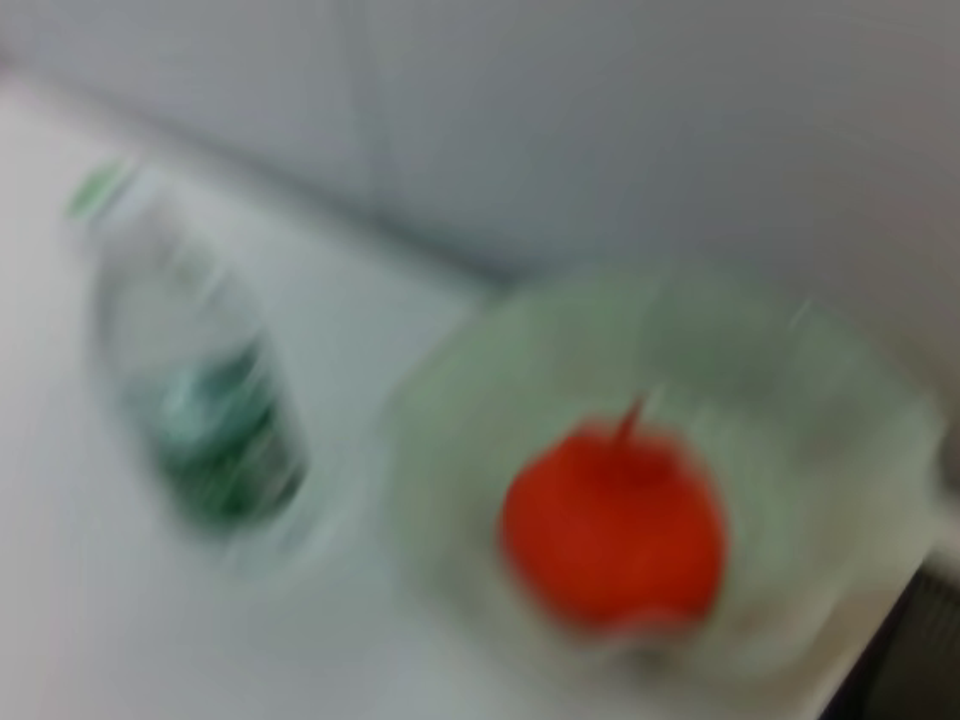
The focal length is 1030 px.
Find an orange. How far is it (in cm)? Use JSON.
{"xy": [618, 528], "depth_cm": 36.9}
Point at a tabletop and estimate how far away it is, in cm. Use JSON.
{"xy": [96, 685], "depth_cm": 40.1}
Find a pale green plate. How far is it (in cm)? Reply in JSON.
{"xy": [827, 429], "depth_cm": 43.5}
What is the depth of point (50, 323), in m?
0.569
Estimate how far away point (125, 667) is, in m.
0.405
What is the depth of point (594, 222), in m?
0.507
